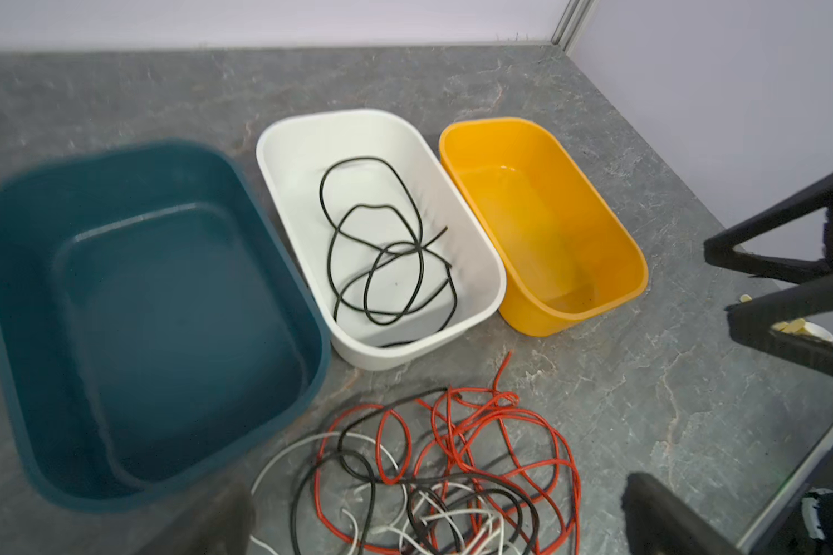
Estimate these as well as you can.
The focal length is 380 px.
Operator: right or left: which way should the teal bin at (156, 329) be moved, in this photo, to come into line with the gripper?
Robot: right
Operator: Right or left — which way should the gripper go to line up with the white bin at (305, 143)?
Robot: left
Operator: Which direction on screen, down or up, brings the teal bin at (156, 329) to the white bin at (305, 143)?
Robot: up
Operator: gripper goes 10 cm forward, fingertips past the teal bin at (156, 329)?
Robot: no
